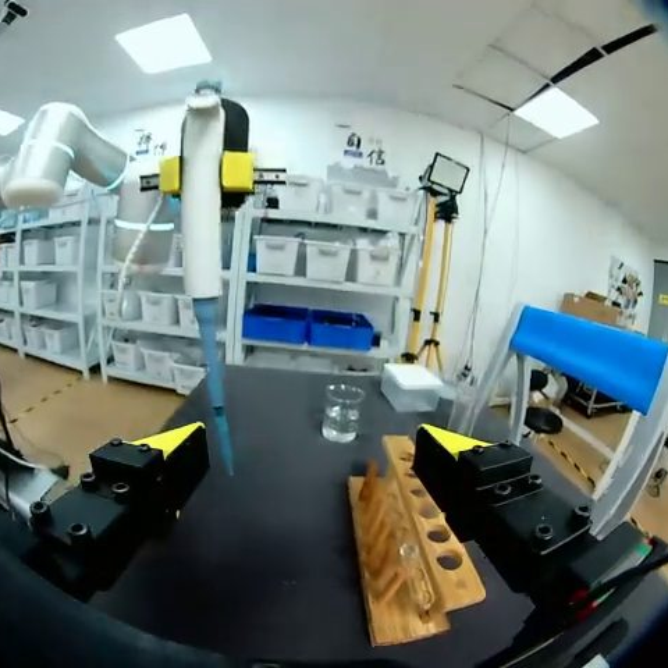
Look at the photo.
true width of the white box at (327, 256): 24.6 centimetres
